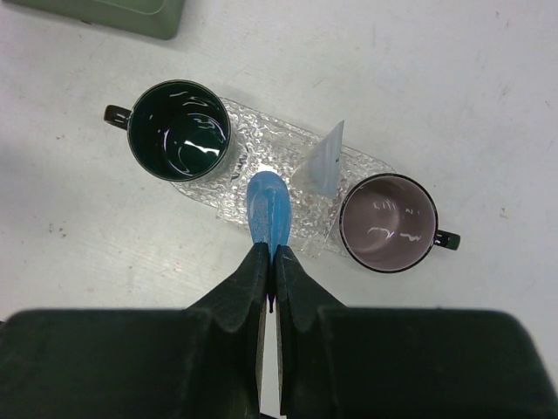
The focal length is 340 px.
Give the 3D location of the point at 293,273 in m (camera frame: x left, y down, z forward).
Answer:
(-0.005, 0.020, 0.105)

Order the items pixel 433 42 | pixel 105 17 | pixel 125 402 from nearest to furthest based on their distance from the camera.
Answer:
pixel 125 402
pixel 105 17
pixel 433 42

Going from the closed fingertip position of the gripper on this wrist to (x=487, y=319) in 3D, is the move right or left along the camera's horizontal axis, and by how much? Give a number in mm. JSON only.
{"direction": "right", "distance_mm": 23}

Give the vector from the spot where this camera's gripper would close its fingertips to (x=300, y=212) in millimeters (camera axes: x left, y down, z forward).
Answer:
(-29, -14, 240)

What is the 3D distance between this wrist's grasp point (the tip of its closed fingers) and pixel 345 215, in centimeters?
24.9

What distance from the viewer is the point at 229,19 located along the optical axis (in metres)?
0.382

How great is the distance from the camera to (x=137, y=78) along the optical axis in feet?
1.244

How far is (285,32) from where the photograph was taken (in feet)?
1.264

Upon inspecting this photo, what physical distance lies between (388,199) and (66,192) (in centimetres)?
35.7

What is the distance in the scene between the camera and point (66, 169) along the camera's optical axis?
37.8 cm

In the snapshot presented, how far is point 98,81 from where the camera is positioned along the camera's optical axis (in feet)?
1.238

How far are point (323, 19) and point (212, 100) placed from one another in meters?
0.180

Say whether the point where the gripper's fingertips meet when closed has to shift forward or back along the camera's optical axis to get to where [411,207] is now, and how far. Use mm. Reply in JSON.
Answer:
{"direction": "forward", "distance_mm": 192}

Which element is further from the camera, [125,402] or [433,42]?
[433,42]

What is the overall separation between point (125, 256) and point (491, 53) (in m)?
0.481

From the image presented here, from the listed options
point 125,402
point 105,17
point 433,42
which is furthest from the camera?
point 433,42

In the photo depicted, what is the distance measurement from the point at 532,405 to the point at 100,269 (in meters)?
0.419

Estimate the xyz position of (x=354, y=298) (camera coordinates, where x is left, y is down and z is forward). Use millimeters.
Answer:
(-89, 103, 393)

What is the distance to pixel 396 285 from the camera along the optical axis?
396 mm

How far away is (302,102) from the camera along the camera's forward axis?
0.387 metres

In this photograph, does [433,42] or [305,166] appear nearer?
[305,166]

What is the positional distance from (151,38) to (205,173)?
7.69 inches

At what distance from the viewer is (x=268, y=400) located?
393 millimetres

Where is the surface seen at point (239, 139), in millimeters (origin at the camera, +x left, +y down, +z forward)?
(42, -77, 383)

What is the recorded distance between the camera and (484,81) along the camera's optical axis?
1.298 ft

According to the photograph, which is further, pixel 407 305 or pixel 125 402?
pixel 407 305

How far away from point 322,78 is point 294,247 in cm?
19.3
